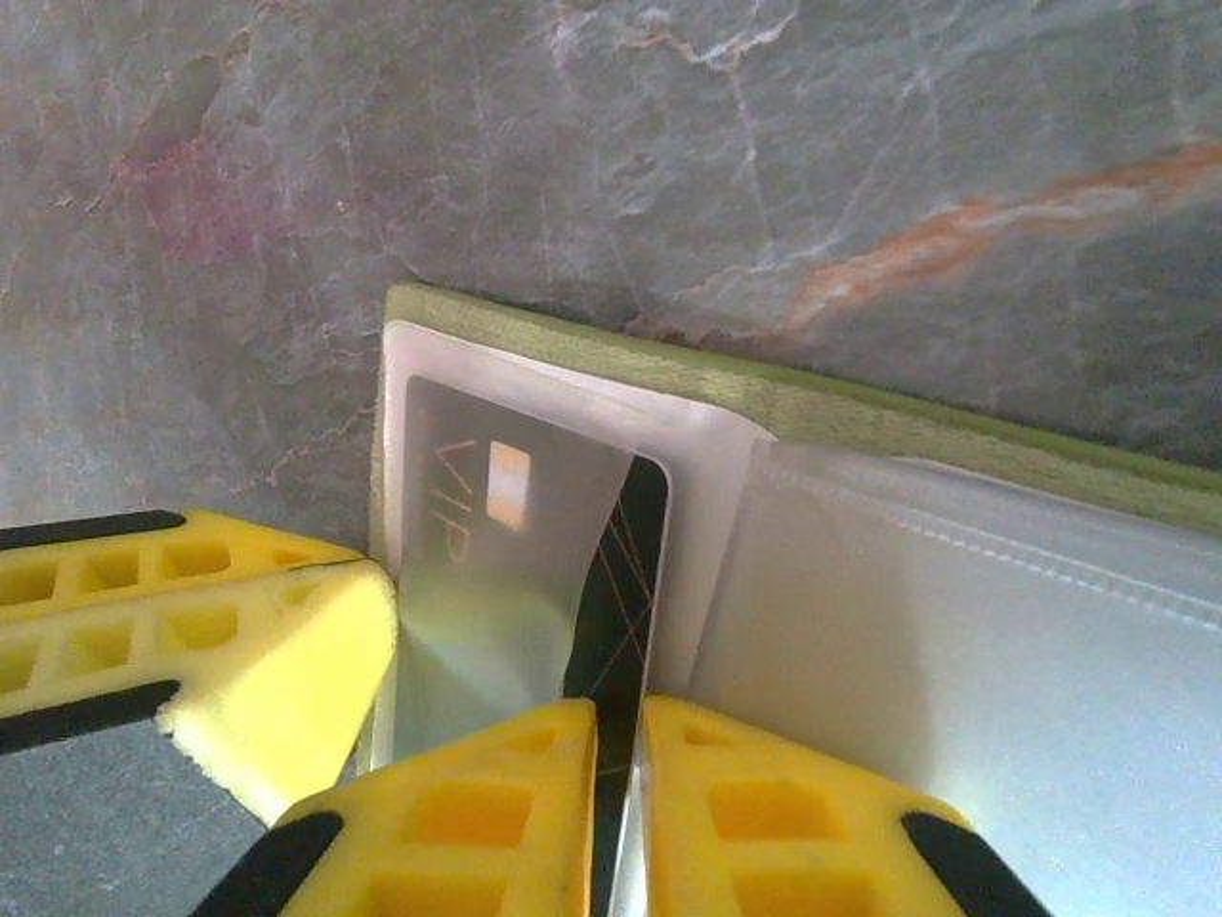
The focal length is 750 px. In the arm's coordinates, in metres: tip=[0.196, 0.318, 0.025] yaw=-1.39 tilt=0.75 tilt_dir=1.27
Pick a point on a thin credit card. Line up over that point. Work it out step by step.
Thin credit card: at (531, 520)
Going straight down, the gripper lands at: (621, 733)
Offset right in the image ≈ -0.018 m
Offset up in the image ≈ 0.025 m
Image right, in the arm's axes = (cos(yaw), sin(yaw)) = (cos(-1.39), sin(-1.39)) = (0.180, -0.984)
Image up, in the arm's axes = (-sin(yaw), cos(yaw)) = (0.984, 0.180)
Move = offset right · image right + offset up · image up = -0.018 · (0.180, -0.984) + 0.025 · (0.984, 0.180) = (0.021, 0.022) m
Target = tip + move = (0.196, 0.318) + (0.021, 0.022) = (0.217, 0.340) m
Length of the move = √(0.021² + 0.022²) = 0.030 m
Lined up to begin with (within 0.02 m)? 0.030 ≥ 0.02, so no
